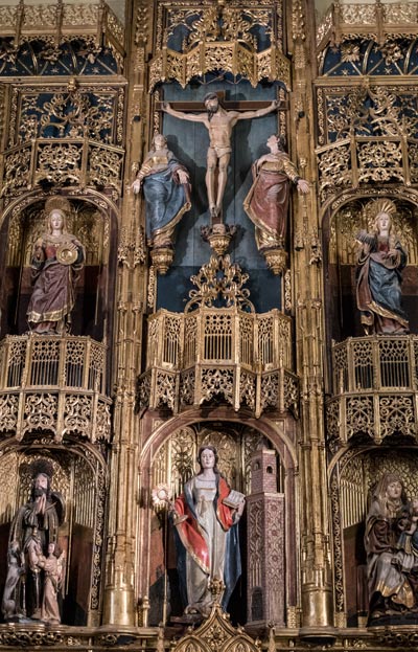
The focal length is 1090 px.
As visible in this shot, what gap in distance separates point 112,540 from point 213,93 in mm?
8156

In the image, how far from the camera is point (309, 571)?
1576cm

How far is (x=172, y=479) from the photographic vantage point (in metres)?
17.0

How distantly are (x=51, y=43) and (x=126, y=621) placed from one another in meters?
10.6

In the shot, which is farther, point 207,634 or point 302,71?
point 302,71

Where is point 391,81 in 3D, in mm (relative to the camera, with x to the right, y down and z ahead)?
(3307, -4435, 19844)

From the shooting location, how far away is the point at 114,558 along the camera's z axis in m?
15.8

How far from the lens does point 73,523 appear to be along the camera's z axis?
55.3ft

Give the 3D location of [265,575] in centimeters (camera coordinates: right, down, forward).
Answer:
(82, 358, 1577)

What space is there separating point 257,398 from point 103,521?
296cm

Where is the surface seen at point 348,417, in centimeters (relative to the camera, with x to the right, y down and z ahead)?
(210, 137, 1644)

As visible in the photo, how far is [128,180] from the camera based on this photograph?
62.1 ft

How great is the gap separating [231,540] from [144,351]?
3352mm

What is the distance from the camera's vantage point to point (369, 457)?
56.5ft

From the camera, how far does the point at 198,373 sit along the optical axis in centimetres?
1656

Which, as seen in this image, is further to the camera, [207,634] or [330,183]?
[330,183]

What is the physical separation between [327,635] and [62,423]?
193 inches

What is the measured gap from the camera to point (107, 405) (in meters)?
16.9

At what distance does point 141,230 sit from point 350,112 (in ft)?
14.3

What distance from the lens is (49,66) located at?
66.2 ft

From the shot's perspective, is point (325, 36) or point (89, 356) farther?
point (325, 36)
